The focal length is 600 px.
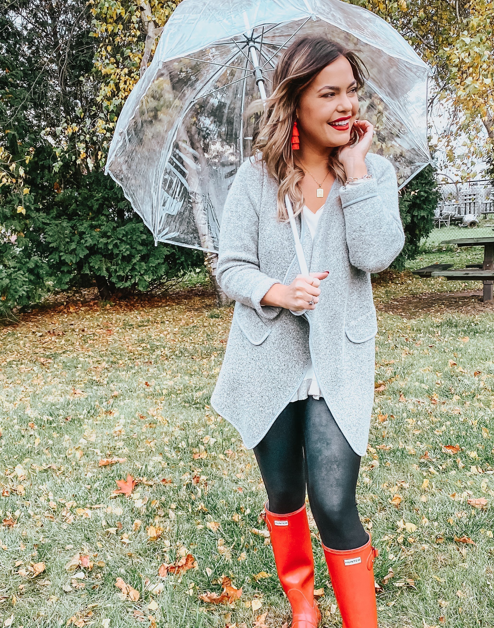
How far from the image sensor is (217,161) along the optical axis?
8.87 ft

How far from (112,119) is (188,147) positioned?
24.1 ft

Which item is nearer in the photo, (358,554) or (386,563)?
(358,554)

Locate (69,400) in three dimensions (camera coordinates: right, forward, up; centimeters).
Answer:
(-172, 583, -85)

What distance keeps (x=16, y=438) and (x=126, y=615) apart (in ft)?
8.83

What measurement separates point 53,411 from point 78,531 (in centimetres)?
240

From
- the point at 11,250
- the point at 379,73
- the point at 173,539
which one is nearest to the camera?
the point at 379,73

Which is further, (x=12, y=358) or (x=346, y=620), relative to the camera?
(x=12, y=358)

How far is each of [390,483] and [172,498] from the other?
131cm

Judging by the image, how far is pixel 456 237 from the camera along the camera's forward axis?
23045 mm

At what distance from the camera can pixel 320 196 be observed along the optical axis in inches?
74.6

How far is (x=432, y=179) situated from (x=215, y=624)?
1206 centimetres

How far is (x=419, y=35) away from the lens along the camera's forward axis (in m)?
8.62

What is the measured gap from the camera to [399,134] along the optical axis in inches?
106

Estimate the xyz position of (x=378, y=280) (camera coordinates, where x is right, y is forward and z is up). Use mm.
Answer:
(2975, 13374, 738)

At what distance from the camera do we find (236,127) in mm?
2713

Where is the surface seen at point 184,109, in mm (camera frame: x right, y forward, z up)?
(-260, 2579, 861)

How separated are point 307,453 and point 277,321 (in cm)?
43

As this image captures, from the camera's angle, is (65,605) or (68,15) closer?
(65,605)

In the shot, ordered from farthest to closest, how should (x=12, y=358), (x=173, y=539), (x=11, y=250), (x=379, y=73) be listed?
(x=11, y=250), (x=12, y=358), (x=173, y=539), (x=379, y=73)

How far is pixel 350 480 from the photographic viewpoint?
1815 millimetres

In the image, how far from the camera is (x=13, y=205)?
10879mm

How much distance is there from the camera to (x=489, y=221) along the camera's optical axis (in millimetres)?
26322
